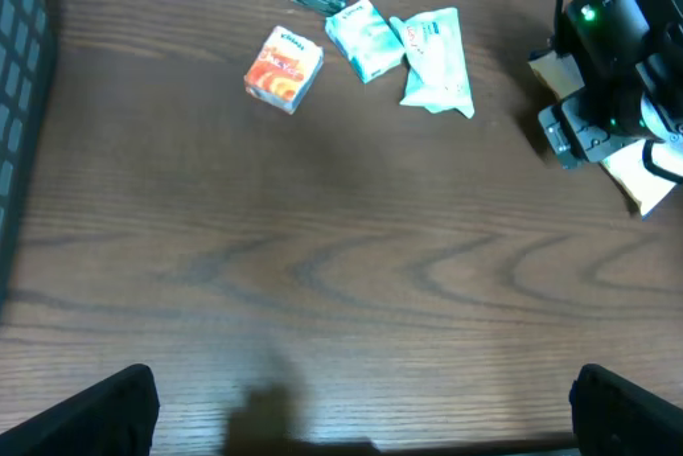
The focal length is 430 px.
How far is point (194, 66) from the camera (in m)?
0.430
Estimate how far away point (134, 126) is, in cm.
40.6
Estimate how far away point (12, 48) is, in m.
0.337
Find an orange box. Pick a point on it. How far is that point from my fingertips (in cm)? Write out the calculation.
Where the fingertips would meet: pixel (354, 391), depth ≈ 9.5 cm
Orange box: pixel (291, 58), depth ≈ 42.1 cm
Forward = object depth - fingertip depth = 42.1 - 9.5 = 32.6 cm
Right of the fingertips ≈ -6.6 cm
Down from the fingertips ≈ -21.1 cm
Straight-line distance = √(forward² + right² + down²) = √(32.6² + (-6.6)² + (-21.1)²) = 39.4 cm
